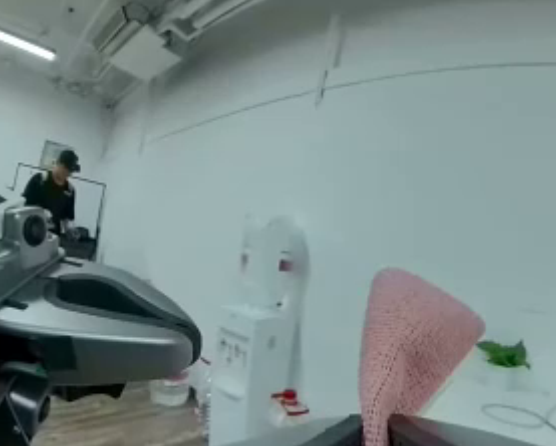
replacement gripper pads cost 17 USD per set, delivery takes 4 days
Question: If I'm looking through this camera, how far away is the spot at pixel (197, 424)?
Answer: 186 centimeters

Question: The spot at pixel (296, 121) — depth?
Answer: 201 centimeters

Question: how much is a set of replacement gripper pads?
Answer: 17 USD

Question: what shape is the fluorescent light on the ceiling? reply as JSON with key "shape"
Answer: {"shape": "long thin bar"}

Question: Which object lies further away from the lens, the cloth at (404, 364) or the spot at pixel (532, 77)?
Answer: the spot at pixel (532, 77)

Question: Is the spot at pixel (193, 252) in front of the spot at pixel (342, 35), as seen from the camera? (yes/no)
Answer: no

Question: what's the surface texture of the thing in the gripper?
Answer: knitted or waffle-like weave

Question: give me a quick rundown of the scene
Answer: A gripper is holding up a pink cloth in a white-walled room, with a white water dispenser against the wall and a green leafy plant to the right. A large grey and black robot part fills the left side. Behind it, a person in a dark cap and dark shirt is looking down.

